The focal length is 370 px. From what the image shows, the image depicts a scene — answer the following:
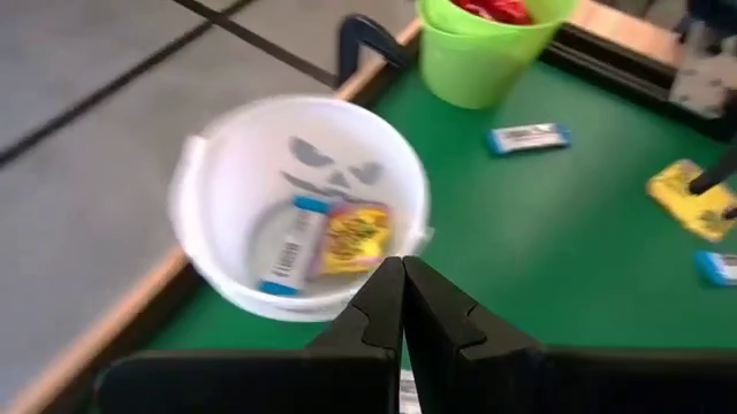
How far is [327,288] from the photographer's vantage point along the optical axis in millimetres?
301

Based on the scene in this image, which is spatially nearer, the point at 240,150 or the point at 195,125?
the point at 240,150

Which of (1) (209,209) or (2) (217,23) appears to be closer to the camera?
(1) (209,209)

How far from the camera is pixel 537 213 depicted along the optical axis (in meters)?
0.36

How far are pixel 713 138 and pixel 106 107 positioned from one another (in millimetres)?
1832

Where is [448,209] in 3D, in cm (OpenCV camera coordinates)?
(7.4, 0.0, 35.8)

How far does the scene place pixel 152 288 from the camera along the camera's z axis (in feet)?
0.95

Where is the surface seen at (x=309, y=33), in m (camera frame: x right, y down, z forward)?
(-0.294, -0.839, 1.768)

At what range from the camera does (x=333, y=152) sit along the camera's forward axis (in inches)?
11.54

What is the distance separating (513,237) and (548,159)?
0.360ft

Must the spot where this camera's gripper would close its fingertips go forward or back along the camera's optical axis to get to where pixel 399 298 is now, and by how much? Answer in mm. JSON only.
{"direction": "back", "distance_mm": 32}

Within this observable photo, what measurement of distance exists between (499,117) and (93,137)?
1566mm

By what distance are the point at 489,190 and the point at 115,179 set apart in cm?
140.8

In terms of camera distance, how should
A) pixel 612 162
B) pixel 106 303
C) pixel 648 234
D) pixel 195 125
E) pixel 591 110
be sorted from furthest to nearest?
pixel 195 125 → pixel 106 303 → pixel 591 110 → pixel 612 162 → pixel 648 234

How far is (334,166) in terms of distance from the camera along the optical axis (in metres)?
0.30

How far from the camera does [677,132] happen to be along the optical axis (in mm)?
427

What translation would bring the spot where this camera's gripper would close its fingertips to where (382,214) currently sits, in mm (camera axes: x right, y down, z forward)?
(-1, -15, 193)

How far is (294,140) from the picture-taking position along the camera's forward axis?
0.915 feet

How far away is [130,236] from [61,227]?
9.23 inches

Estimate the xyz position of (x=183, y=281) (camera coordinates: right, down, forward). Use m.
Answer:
(-0.149, 0.057, 0.295)

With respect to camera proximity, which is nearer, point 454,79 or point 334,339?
point 334,339

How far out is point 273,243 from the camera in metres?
0.32

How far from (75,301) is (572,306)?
1.34 m

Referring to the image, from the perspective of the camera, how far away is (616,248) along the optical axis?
0.35 meters

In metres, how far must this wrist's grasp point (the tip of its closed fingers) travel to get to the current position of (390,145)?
0.16

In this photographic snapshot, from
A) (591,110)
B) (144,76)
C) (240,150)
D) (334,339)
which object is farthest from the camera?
(144,76)

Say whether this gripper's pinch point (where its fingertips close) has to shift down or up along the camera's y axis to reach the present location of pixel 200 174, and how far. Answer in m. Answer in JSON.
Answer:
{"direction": "up", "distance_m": 0.041}
